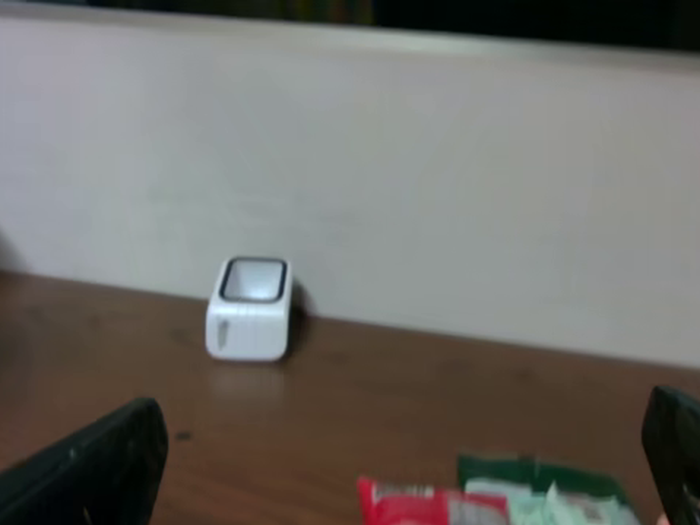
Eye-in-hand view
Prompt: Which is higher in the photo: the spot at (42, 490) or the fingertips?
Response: the fingertips

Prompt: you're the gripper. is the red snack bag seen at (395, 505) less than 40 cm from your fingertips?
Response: yes

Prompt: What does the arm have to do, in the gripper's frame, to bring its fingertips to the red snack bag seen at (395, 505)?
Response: 0.1 cm to the left, 20.7 cm down, 14.7 cm forward

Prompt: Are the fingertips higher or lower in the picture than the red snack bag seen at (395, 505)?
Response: higher

